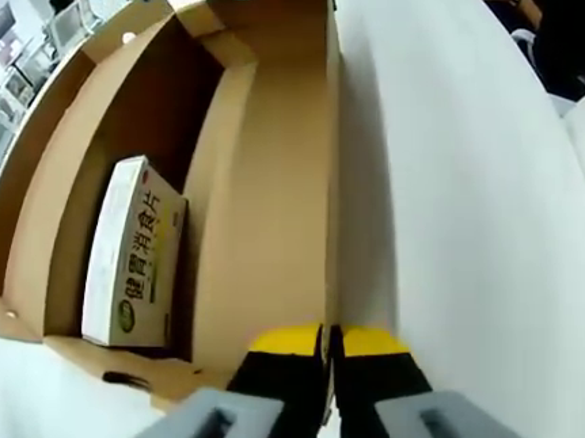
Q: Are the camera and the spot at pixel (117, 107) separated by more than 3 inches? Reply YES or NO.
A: YES
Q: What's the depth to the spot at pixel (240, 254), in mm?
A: 192 millimeters
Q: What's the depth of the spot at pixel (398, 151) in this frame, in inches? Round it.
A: 8 inches
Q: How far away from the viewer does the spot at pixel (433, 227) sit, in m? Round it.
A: 0.17 meters
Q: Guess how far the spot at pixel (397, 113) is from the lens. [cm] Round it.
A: 21 centimeters
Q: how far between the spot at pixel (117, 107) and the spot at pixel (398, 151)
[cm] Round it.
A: 21 centimeters
